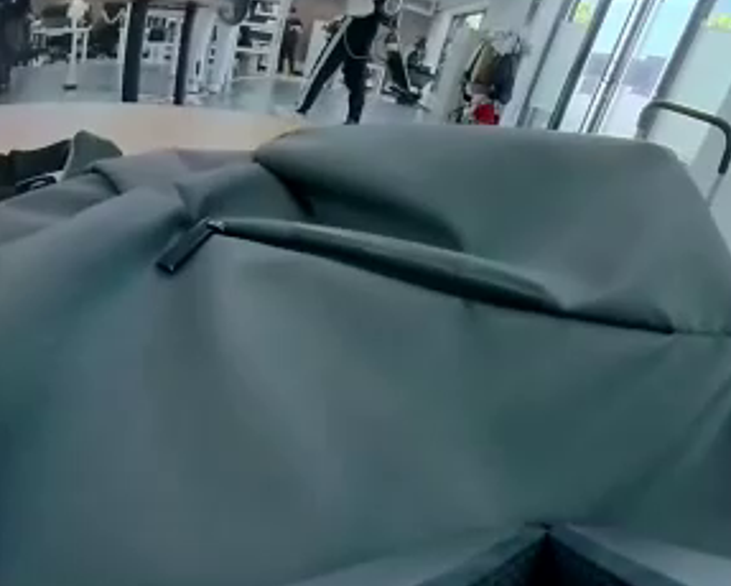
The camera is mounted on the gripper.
Tell me the distance between the camera and the spot at pixel (546, 64). Give it in metres.
=> 4.39
Tell me the distance between the camera and the spot at pixel (571, 44). Give it in metres.
=> 3.89
Tell me the distance between the camera and the spot at pixel (686, 136). Give it in metres.
=> 2.29
Tell me the distance between the camera and the spot at pixel (676, 77). Give it in metres.
=> 2.41
